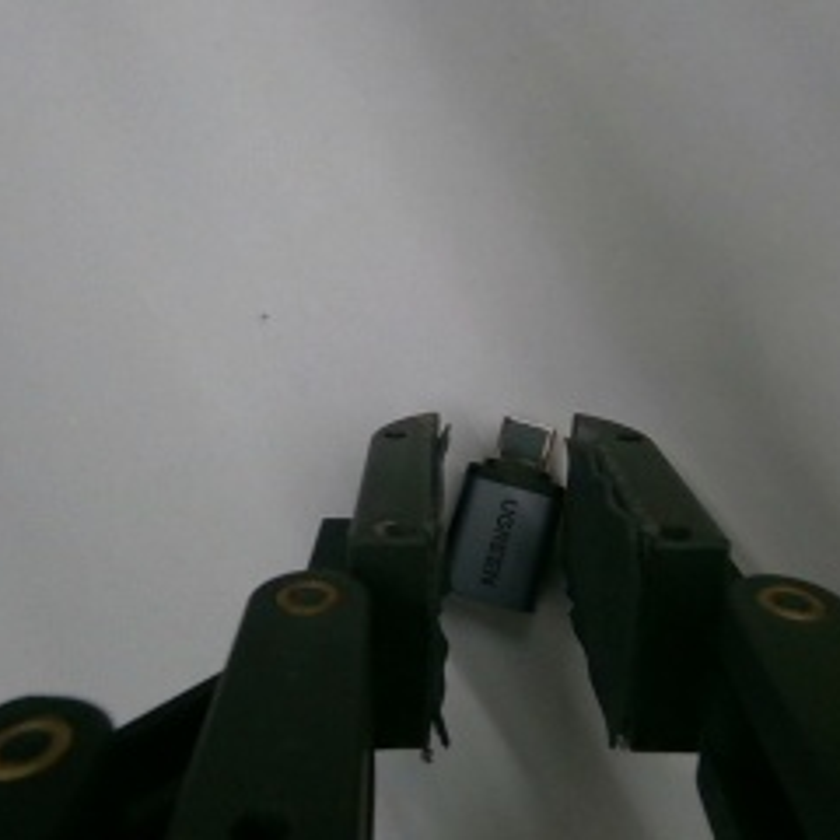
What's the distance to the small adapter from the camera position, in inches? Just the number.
4.0

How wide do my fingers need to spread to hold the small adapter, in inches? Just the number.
0.5

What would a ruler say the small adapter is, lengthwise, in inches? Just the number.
1.0

